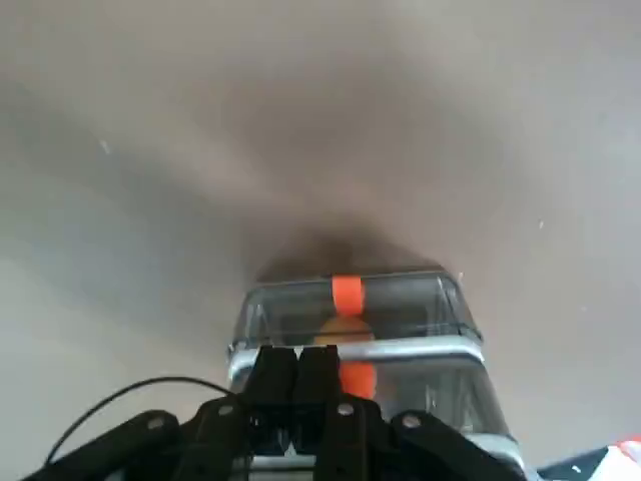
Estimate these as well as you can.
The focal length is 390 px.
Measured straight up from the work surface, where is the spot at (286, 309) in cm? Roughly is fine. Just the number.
2

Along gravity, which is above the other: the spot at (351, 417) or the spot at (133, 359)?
spot at (351, 417)

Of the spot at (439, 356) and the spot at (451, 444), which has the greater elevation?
spot at (451, 444)

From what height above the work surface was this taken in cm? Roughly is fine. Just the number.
17

